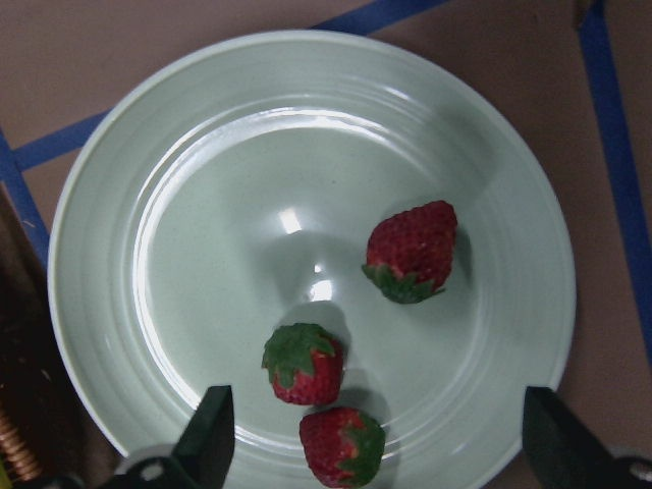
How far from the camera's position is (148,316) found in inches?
8.09

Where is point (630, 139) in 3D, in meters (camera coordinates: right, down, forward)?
(0.114, -0.040, 0.178)

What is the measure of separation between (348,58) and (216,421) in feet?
0.404

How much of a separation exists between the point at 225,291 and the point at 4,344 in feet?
0.357

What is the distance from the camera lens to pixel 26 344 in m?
0.218

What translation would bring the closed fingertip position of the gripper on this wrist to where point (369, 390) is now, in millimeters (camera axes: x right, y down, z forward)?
(5, 6, 46)

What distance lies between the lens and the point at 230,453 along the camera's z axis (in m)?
0.145

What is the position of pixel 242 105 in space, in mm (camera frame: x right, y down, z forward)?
(-33, -54, 180)

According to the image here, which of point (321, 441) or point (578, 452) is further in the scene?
point (321, 441)

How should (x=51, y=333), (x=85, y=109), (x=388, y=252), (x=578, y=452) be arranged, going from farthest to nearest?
(x=51, y=333), (x=85, y=109), (x=388, y=252), (x=578, y=452)

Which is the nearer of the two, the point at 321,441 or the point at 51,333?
the point at 321,441

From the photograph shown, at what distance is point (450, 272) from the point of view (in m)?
0.191

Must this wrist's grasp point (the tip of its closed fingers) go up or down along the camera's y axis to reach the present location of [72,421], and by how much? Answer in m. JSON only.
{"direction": "down", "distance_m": 0.026}

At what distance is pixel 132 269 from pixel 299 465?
0.114 metres

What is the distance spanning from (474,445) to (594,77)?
0.149 meters

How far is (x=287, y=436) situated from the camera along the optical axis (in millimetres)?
214

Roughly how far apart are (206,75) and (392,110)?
68 millimetres

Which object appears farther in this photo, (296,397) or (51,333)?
(51,333)

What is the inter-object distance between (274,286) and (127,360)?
73 millimetres

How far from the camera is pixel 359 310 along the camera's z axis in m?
0.199

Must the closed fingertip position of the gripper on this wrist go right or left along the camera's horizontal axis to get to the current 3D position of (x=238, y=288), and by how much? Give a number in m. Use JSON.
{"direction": "left", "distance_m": 0.051}

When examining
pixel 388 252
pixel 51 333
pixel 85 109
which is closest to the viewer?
pixel 388 252

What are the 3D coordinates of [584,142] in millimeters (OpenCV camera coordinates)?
(97, -40, 179)

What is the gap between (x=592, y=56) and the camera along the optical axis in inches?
6.80

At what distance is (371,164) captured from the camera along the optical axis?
185mm

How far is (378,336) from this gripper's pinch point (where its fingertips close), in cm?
4.6

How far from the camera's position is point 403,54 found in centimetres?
15.3
